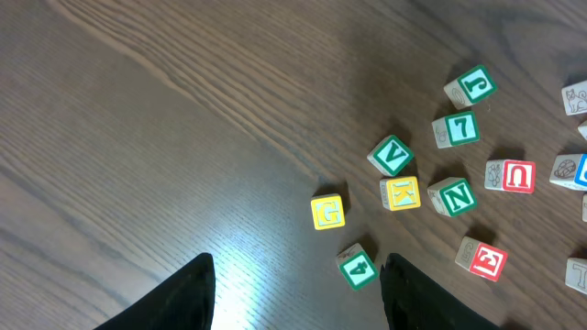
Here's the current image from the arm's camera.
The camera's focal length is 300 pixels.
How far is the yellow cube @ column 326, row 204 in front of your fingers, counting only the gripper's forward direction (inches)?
6.9
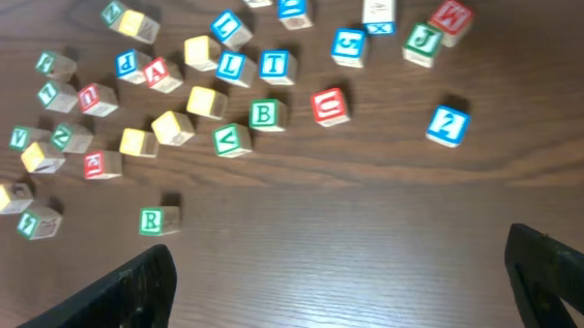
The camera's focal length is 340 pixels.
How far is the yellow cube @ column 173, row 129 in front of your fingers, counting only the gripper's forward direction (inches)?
11.2
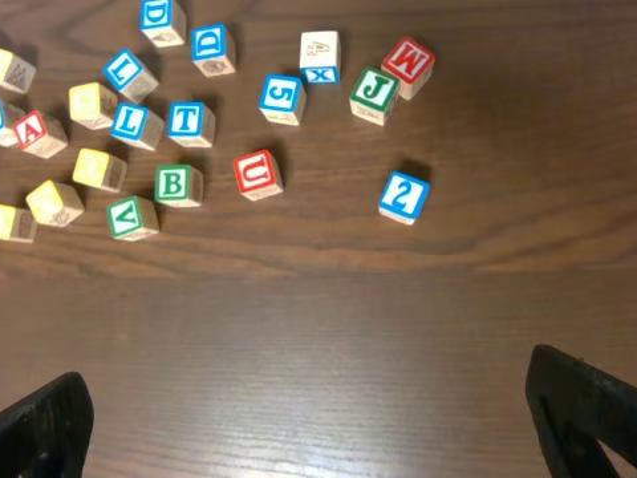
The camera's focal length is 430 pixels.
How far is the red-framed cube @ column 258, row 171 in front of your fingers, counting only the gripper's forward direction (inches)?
10.4
